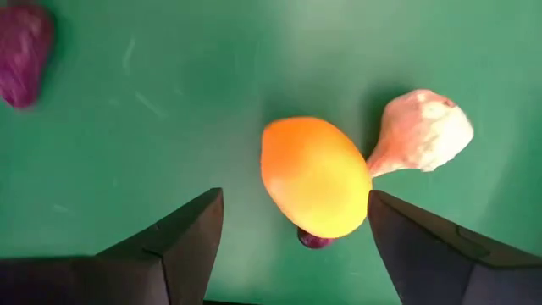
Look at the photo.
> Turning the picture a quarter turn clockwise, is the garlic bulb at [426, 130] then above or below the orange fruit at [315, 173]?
below
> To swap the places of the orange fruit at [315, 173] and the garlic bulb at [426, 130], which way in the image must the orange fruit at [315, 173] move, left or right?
right
